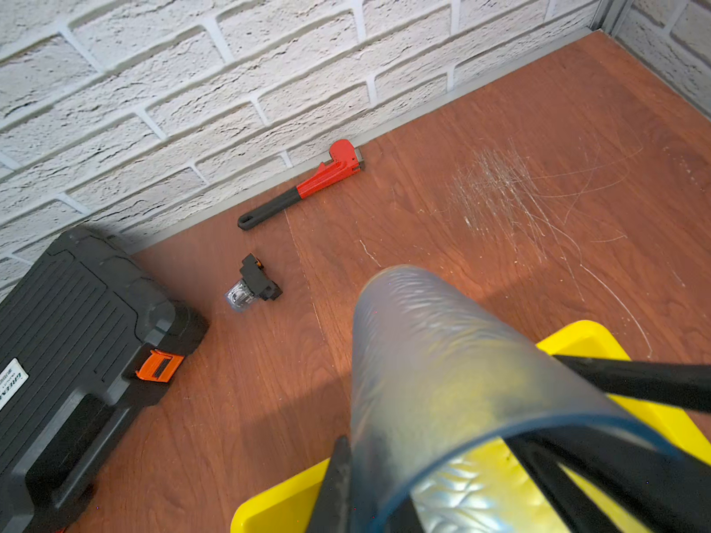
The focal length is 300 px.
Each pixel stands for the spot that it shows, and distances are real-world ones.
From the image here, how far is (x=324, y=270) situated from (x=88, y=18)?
354 millimetres

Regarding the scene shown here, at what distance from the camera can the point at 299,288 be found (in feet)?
1.450

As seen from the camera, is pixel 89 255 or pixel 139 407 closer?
pixel 139 407

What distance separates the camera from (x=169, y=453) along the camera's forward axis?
15.45 inches

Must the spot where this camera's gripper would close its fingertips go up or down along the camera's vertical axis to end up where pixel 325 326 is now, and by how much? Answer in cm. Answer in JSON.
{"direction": "down", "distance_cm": 2.3}

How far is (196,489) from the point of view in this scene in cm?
36.9

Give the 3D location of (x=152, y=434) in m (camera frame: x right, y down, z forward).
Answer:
(-0.273, 0.213, 0.407)

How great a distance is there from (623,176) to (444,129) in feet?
0.837

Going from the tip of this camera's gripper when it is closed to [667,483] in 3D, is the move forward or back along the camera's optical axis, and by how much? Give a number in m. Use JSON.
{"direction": "back", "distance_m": 0.038}

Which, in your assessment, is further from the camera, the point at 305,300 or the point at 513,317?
the point at 305,300

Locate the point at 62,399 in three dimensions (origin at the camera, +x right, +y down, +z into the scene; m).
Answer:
(-0.351, 0.149, 0.365)

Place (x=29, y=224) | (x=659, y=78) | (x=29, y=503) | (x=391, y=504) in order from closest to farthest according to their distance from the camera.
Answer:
(x=391, y=504), (x=29, y=503), (x=659, y=78), (x=29, y=224)

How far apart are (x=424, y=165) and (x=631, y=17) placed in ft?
1.403

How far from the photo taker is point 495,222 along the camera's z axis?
1.360 ft

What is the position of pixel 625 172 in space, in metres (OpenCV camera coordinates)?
(0.369, -0.119, 0.401)

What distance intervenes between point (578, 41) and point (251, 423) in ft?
2.445

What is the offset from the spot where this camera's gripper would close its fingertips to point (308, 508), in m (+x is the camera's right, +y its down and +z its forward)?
(-0.050, 0.175, 0.206)

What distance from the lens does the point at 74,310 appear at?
412 millimetres

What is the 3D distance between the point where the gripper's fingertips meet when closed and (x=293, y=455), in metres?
0.321

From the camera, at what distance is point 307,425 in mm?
369

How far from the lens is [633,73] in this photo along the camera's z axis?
0.453 m

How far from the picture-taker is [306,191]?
1.593 ft

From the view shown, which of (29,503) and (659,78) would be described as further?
(659,78)

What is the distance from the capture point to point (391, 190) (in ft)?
1.543

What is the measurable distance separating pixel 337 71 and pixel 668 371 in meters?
0.490

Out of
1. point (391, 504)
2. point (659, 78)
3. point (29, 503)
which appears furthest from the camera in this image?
point (659, 78)

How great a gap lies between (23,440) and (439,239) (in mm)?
560
